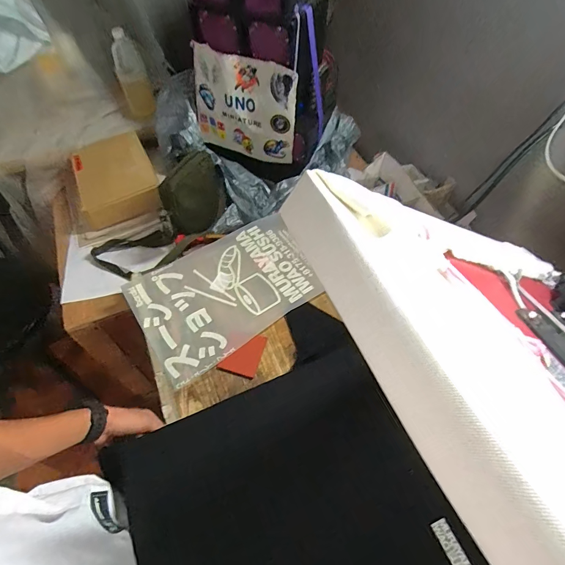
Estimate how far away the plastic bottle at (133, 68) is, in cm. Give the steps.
Opposite edges: (115, 26), (148, 118)
Physical size ≈ 29.3 cm
Apparent size = √((148 - 115)² + (118 - 26)²) = 98 px
Focal length ≈ 350 px
Depth = focal length × physical size / apparent size = 350 × 29.3 / 98 = 104.6 cm
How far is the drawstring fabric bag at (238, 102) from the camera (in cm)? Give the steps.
Opposite edges: (192, 41), (291, 163)
Physical size ≈ 40.6 cm
Apparent size = √((291 - 192)² + (163 - 41)²) = 157 px
Depth = focal length × physical size / apparent size = 350 × 40.6 / 157 = 90.5 cm
